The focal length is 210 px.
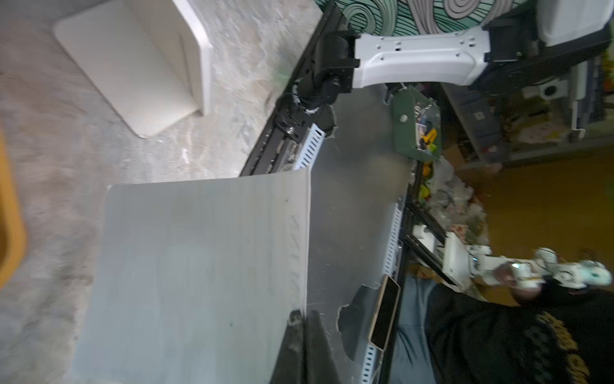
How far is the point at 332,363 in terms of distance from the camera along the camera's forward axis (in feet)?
0.215

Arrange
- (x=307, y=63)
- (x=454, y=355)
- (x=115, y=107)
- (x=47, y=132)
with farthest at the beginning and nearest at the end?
(x=454, y=355), (x=307, y=63), (x=115, y=107), (x=47, y=132)

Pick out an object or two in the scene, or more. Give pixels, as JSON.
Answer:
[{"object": "white black-bordered paper menu", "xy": [199, 266]}]

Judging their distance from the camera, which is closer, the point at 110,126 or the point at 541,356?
the point at 110,126

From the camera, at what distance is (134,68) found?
302 mm

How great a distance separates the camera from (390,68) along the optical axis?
0.349m

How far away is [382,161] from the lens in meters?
0.643

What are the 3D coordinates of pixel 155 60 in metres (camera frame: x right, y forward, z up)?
(-0.218, 0.319, 0.188)

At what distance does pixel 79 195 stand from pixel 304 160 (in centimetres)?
34.8

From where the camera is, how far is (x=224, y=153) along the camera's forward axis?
0.368 meters

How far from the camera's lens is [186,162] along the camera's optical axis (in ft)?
1.090

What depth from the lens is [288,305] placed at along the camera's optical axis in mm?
109

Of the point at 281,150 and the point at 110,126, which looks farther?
the point at 281,150

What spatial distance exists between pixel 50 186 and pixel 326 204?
424mm

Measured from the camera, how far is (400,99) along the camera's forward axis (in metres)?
0.690

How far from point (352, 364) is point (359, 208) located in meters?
0.335

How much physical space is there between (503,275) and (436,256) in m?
0.190

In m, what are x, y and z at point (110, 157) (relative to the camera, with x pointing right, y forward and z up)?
(-0.250, 0.280, 0.047)
